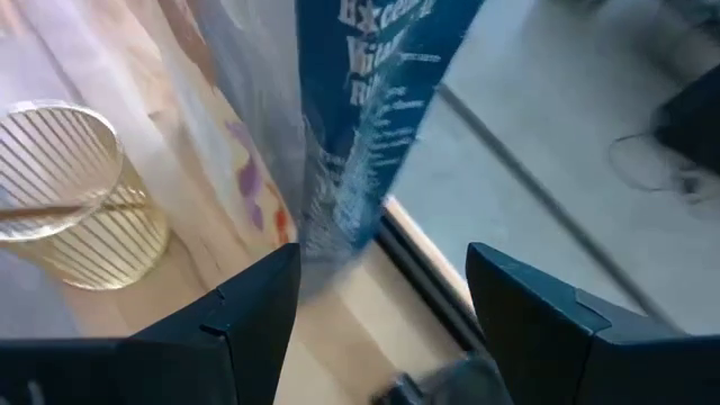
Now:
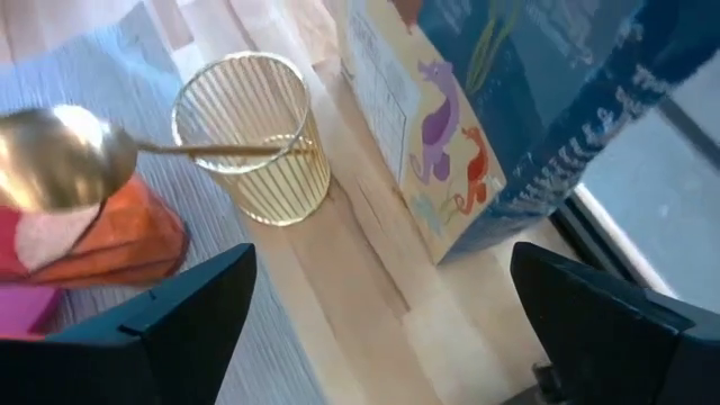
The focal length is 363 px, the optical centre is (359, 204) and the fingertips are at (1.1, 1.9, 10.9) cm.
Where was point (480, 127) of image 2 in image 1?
[276, 185]
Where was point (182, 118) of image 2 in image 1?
out of view
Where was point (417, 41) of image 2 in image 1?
[220, 101]
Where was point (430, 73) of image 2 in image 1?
[234, 131]
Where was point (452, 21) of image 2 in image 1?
[237, 87]
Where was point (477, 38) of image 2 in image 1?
[253, 105]
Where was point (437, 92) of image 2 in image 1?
[242, 149]
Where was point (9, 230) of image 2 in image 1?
out of view
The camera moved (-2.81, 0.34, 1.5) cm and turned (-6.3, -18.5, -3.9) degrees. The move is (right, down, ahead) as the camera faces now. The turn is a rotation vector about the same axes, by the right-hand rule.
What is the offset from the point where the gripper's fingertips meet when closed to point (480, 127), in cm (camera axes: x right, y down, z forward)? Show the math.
Same point in image 1: (276, 185)
Lens distortion: small
With the camera's turn undone = (276, 185) rotated by (6.3, 18.5, 3.9) degrees = (397, 143)
Disparity in x = 397 - 480 = -83 px
Pixels from centre = 397 - 359 = 38 px
Depth = (focal length * move right - pixels from centre * move ahead) / disparity = (363 * (-2.81) - 38 * 1.5) / (-83) = (-1020.03 - 57) / (-83) = -1077.03 / (-83) = 13.0 cm
Right of the camera = (x - centre x) * depth / focal length = (480 - 359) * 13.0 / 363 = 4.3 cm
Down from the camera = (y - centre y) * depth / focal length = (127 - 204) * 13.0 / 363 = -2.8 cm
Offset = (right, down, depth) - fingertips = (4.3, -2.8, 13.0) - (1.1, 1.9, 10.9) = (3.2, -4.7, 2.1) cm
Between the fingers? no
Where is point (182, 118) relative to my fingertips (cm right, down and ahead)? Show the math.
Same point in image 1: out of view, so can't triangulate
Depth by eye ~ 20.9 cm
Right of the camera = (x - centre x) * depth / focal length = (182 - 359) * 20.9 / 363 = -10.2 cm
Down from the camera = (y - centre y) * depth / focal length = (118 - 204) * 20.9 / 363 = -5.0 cm
Offset = (right, down, depth) - fingertips = (-10.2, -5.0, 20.9) - (1.1, 1.9, 10.9) = (-11.3, -6.9, 10.0) cm
Between the fingers? no
